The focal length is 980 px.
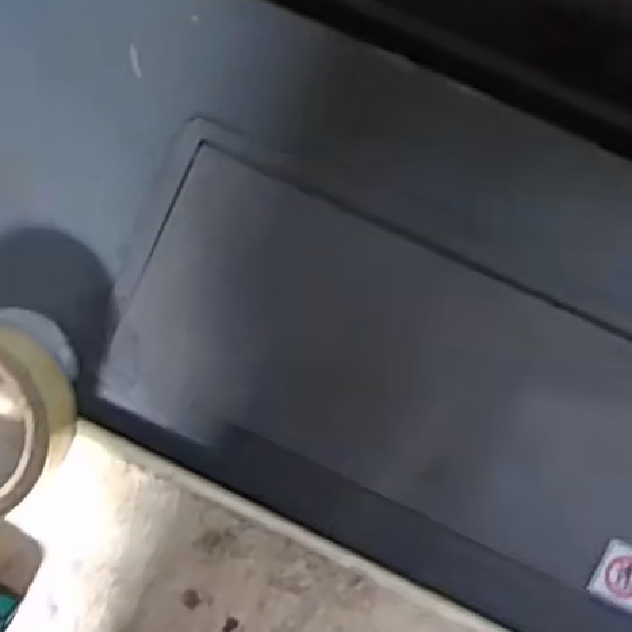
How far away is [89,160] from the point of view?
1.786 ft

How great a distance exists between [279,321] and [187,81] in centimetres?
14.2

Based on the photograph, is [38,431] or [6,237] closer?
[38,431]

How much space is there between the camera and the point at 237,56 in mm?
530

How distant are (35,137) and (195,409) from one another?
18.0 cm

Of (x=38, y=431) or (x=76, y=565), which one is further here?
(x=76, y=565)

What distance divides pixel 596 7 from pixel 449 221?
0.606 feet

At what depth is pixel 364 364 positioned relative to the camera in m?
0.55

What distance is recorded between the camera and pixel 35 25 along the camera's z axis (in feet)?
1.77

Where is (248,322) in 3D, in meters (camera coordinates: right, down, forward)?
(-0.038, 0.004, 0.552)

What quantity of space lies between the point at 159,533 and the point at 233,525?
1.64 inches

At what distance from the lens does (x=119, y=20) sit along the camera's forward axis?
1.744 ft

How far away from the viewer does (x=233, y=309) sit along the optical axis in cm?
55.1

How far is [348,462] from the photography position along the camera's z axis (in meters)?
0.55

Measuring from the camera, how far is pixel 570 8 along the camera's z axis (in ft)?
2.03

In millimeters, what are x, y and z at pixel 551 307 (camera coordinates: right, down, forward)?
(125, -5, 537)

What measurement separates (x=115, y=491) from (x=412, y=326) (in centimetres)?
18.7

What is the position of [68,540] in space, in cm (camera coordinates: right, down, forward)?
(-13.9, 12.5, 54.9)

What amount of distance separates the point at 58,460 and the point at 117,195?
0.493 feet

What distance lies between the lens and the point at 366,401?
1.810 feet
